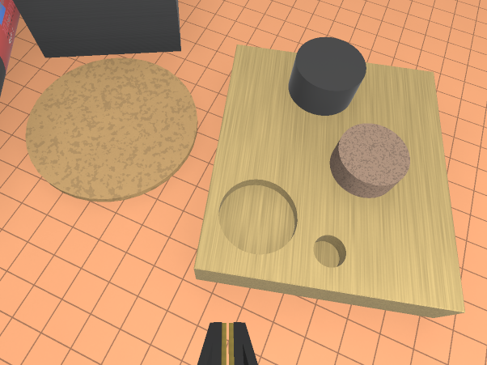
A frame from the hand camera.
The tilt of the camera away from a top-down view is 25°.
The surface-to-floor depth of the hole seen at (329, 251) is 1 centimeter.
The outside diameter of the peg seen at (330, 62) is 3 centimeters.
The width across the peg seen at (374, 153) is 3 centimeters.
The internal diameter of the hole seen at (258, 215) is 4 centimeters.
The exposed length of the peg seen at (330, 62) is 2 centimeters.
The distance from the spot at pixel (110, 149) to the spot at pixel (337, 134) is 12 centimeters.
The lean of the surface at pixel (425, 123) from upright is 90°.
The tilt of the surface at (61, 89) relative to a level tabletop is 0°.
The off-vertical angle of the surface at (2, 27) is 3°.
